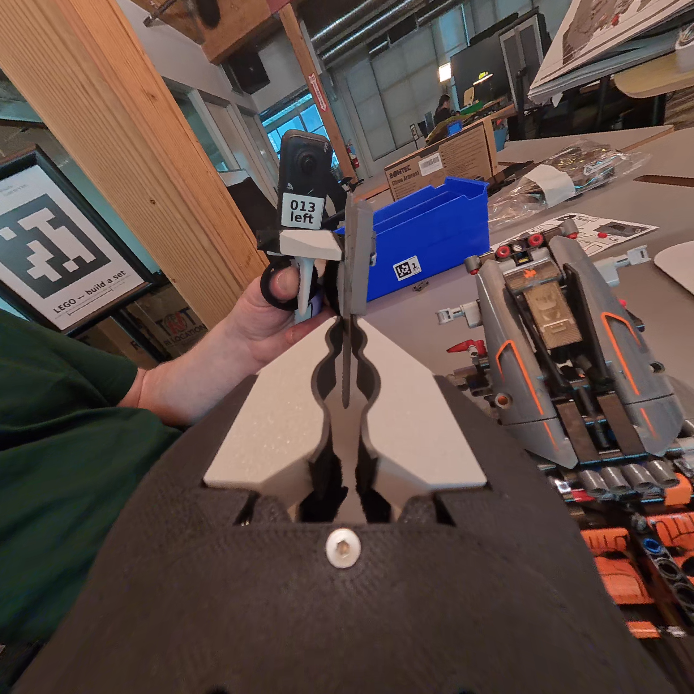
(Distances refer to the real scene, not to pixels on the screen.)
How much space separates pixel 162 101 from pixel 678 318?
0.859m

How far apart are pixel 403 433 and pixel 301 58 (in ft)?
17.901

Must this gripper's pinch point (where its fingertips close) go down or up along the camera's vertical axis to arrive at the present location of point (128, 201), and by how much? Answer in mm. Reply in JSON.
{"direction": "up", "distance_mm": 278}

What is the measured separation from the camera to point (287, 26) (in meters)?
3.698

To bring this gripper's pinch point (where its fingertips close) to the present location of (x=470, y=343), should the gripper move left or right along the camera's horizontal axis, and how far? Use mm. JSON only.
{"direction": "right", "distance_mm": 97}

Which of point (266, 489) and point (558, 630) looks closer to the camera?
point (558, 630)

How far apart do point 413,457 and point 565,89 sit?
39.6 centimetres

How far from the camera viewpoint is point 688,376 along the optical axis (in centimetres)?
19.4

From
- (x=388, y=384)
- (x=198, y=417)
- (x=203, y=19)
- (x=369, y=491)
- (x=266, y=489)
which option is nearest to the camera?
(x=266, y=489)

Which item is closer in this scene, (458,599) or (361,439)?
(458,599)

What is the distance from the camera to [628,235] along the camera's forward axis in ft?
1.137

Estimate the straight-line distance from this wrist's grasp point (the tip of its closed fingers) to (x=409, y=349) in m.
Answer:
0.216

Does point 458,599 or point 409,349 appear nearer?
point 458,599

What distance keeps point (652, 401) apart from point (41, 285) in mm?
925

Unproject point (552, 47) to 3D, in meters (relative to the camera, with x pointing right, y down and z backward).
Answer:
(0.207, -0.302, -0.294)

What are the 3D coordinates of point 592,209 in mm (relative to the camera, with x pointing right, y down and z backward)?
(368, -206, -437)

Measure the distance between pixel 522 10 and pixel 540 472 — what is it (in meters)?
7.997

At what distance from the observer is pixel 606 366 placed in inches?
5.06

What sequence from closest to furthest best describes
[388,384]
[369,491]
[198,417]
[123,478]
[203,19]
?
[388,384], [369,491], [123,478], [198,417], [203,19]

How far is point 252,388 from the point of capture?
0.292ft

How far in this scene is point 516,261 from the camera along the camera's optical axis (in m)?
0.160

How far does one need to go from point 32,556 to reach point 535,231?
0.653m

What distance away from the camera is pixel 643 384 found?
0.420 feet

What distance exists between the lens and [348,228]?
0.466ft

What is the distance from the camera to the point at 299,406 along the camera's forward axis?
83 mm

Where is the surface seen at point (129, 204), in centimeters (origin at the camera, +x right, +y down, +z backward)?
(-44.1, -28.8, -58.9)

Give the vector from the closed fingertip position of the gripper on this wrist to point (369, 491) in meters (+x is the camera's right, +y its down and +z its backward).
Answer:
(0.017, 0.127, -0.072)
